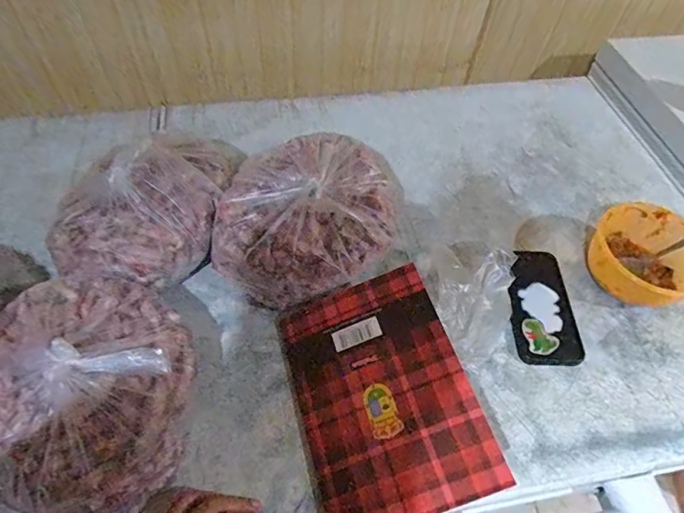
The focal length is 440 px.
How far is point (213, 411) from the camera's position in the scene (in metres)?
0.48

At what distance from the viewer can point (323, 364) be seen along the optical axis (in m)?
0.50

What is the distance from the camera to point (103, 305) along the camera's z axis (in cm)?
46.2

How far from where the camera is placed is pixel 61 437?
0.40 m

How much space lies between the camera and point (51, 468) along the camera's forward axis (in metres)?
0.38

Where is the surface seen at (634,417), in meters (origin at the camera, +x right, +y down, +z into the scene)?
(0.329, 0.181, 0.500)

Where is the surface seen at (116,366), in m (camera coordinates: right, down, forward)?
(-0.211, 0.103, 0.417)

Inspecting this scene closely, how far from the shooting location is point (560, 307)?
0.56 metres

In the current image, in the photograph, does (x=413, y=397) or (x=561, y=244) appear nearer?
(x=413, y=397)

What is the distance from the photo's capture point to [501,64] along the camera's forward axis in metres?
1.01

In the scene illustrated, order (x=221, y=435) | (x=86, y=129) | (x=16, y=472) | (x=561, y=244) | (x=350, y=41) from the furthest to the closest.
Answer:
(x=350, y=41) → (x=86, y=129) → (x=561, y=244) → (x=221, y=435) → (x=16, y=472)

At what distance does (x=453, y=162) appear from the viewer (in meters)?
0.71

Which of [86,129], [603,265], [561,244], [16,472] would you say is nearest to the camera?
[16,472]

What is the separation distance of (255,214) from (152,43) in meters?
0.32

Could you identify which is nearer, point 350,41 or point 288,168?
point 288,168

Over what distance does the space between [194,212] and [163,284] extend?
0.09 meters

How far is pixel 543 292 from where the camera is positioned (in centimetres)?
56.7

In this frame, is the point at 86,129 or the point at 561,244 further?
the point at 86,129

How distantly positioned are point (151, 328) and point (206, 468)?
6.03 inches

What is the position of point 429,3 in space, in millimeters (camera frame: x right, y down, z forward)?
(148, -427, 751)

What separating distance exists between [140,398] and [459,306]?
13.75 inches

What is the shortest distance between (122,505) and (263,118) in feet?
1.89

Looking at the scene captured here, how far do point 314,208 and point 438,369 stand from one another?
0.728 feet
